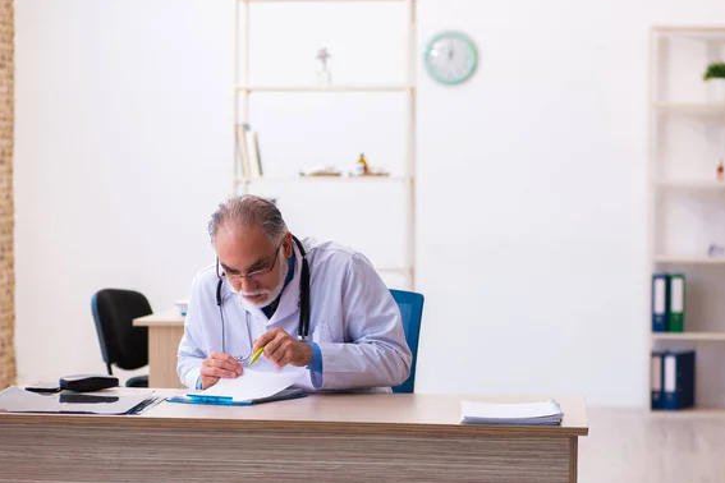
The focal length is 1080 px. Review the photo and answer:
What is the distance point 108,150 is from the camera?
6612 millimetres

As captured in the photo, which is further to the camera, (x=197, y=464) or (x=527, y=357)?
(x=527, y=357)

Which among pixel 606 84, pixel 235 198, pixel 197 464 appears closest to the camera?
pixel 197 464

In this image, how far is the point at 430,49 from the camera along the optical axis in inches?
251

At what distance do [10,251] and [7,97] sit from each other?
95 cm

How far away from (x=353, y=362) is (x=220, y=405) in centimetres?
37

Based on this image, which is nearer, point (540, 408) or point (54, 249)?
point (540, 408)

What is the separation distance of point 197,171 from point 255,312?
387 cm

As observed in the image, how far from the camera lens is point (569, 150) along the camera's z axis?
631 centimetres

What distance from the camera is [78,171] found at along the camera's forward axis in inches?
261

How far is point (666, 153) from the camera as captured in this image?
20.7 ft

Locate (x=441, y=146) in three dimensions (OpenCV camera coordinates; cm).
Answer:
(47, -57, 639)

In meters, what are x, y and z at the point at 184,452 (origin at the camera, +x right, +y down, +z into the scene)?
(-0.38, 0.46, 2.31)

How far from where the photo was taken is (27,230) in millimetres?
6688

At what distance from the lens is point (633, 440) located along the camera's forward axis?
539cm

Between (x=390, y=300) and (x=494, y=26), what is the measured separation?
12.6 feet

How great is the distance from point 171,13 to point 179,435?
4674 millimetres

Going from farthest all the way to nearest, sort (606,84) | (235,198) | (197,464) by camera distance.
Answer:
(606,84)
(235,198)
(197,464)

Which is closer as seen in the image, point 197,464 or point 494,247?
point 197,464

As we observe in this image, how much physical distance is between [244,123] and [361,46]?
1029 millimetres

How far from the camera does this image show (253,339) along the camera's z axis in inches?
112

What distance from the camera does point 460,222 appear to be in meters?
6.38

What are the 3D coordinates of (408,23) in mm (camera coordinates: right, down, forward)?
(250, -1186, 5851)
